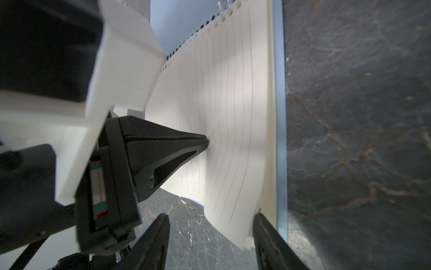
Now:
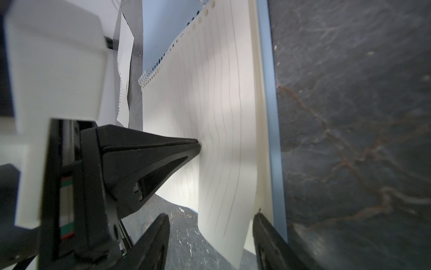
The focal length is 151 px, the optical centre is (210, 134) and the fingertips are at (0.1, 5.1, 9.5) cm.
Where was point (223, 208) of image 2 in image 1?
[229, 199]
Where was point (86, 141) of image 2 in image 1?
[111, 129]
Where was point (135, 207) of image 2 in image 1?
[146, 195]
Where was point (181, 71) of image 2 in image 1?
[192, 69]
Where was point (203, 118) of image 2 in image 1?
[213, 116]
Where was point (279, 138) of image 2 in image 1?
[286, 138]
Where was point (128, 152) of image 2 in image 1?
[148, 142]
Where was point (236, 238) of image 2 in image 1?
[241, 224]
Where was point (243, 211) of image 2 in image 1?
[249, 201]
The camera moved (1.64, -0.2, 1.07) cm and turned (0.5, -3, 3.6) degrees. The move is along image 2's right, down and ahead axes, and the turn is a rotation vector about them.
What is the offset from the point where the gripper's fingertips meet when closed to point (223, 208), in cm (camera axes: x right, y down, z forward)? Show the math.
Match in image 1: (229, 199)
Lens distortion: small
Corrected for the turn = (229, 199) rotated by (-0.5, 3, -3.6) degrees = (241, 200)
Shift in x = 241 - 223 = 18 px
Pixels from centre = 241 - 210 = 31 px
Depth = (focal length * move right - pixels from centre * move ahead) / shift = (151 * 1.64 - 31 * 1.07) / 18 = (247.64 - 33.17) / 18 = 214.47 / 18 = 11.9 cm
Right of the camera: about 1.0 cm
Down from the camera: about 5.4 cm
From the fingertips = (right, down, depth) - fingertips = (1.0, 5.4, 11.9) - (0.1, 5.1, 9.5) = (0.9, 0.3, 2.4) cm
Is that point where the fingertips would close? no
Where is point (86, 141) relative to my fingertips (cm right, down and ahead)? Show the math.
Match in image 1: (111, 129)
Lens distortion: small
Corrected for the turn = (111, 129) rotated by (-0.5, 3, -3.6) degrees = (122, 136)
Shift in x = 122 - 86 = 36 px
Pixels from centre = 122 - 210 = -88 px
Depth = (focal length * move right - pixels from centre * move ahead) / shift = (151 * 1.64 - (-88) * 1.07) / 36 = (247.64 - (-94.16)) / 36 = 341.8 / 36 = 9.5 cm
Right of the camera = (x - centre x) * depth / focal length = (86 - 210) * 9.5 / 151 = -7.8 cm
Down from the camera = (y - centre y) * depth / focal length = (141 - 134) * 9.5 / 151 = 0.4 cm
From the fingertips = (right, down, depth) - fingertips = (-7.8, 0.4, 9.5) - (0.1, 5.1, 9.5) = (-7.9, -4.7, 0.0) cm
Is that point where the fingertips would close? no
